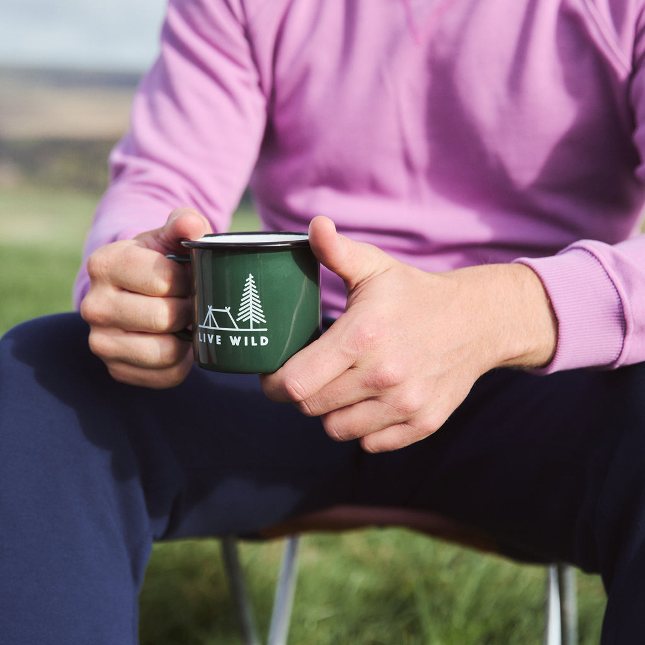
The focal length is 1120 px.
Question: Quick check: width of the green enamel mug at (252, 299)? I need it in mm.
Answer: 84

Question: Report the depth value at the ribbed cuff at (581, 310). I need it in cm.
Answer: 70.8

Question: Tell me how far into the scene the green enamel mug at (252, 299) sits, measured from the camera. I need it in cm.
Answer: 64.5

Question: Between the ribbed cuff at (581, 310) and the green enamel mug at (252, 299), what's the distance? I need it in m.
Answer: 0.213

